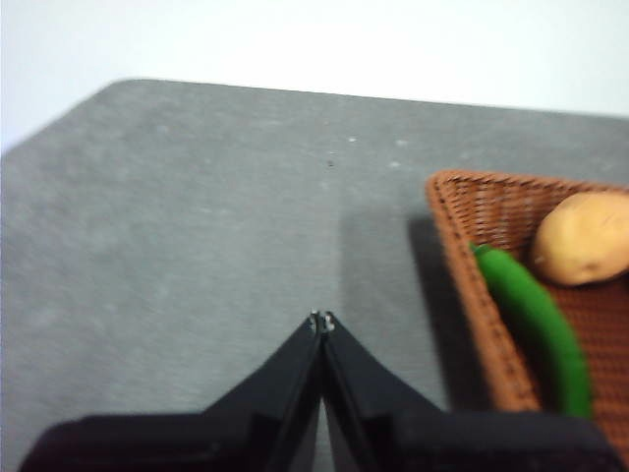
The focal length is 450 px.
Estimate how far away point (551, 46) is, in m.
0.678
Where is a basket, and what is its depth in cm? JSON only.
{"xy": [496, 208], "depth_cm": 36.8}
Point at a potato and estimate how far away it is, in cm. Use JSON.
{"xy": [582, 238], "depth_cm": 30.4}
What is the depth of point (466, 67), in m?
0.693
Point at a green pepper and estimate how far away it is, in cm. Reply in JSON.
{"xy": [534, 319], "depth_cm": 26.4}
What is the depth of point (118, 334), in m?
0.266
